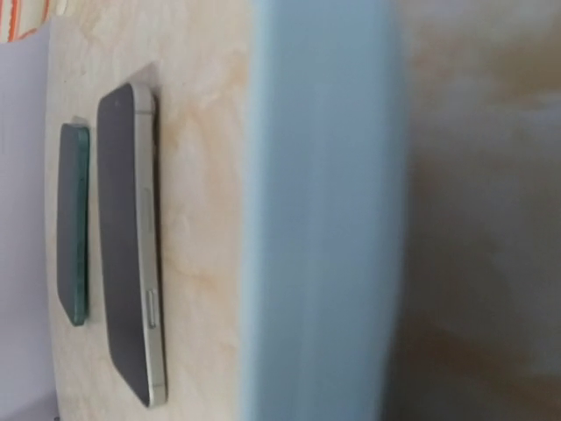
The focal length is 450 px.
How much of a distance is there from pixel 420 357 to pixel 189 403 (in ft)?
0.39

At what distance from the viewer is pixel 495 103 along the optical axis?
0.223 ft

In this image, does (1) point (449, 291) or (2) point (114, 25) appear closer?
(1) point (449, 291)

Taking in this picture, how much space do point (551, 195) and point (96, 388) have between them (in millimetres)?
336

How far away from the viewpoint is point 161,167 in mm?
181

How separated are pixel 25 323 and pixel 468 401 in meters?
0.58

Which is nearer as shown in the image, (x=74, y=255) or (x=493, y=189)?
(x=493, y=189)

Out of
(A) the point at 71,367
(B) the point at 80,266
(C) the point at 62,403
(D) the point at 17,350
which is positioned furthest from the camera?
(D) the point at 17,350

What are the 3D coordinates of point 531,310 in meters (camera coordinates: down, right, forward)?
(0.016, 0.040, 0.064)

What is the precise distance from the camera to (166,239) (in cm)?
17.9

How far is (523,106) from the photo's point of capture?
0.06 metres

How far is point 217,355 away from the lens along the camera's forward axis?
0.15m

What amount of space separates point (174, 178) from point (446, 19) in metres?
0.12

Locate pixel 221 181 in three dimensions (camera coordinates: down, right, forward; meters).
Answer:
(-0.009, -0.017, 0.141)

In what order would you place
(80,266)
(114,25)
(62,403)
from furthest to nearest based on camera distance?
(62,403), (80,266), (114,25)

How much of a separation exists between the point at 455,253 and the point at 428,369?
2.3cm

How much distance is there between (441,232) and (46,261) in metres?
0.52

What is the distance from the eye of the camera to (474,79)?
71 mm

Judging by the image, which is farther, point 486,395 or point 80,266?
point 80,266

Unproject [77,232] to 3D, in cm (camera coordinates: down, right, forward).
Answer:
(1.5, -13.7, 29.2)

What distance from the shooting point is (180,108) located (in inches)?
6.50

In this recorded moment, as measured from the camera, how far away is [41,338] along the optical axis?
1.751 ft

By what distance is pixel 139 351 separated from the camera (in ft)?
0.62
